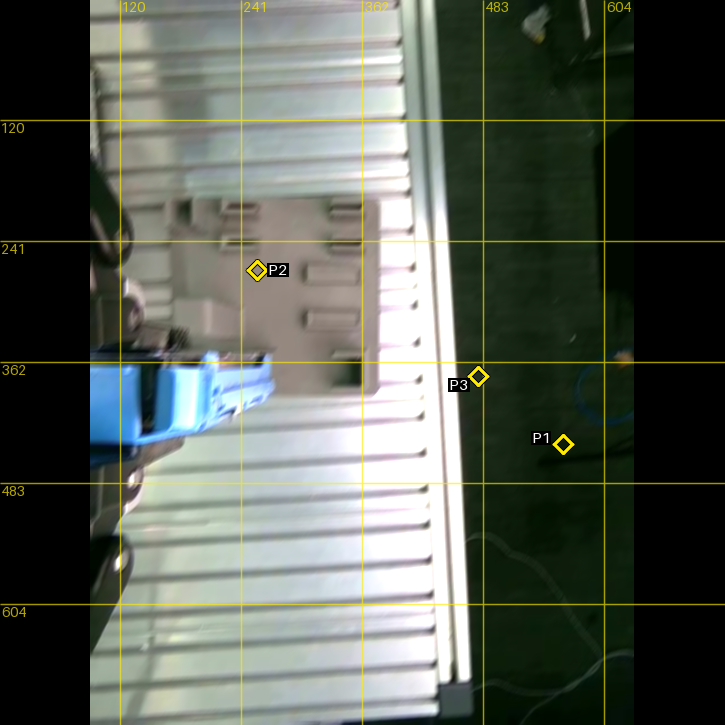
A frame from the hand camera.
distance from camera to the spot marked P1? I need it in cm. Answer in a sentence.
The spot marked P1 sits about 131.0 centimetres away.
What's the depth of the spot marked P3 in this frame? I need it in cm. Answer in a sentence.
I'd estimate 129.1 centimetres.
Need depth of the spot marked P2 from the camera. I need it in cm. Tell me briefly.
Estimated at 46.3 centimetres.
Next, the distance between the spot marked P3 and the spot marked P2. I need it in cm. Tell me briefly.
Looks like 95.3 centimetres.
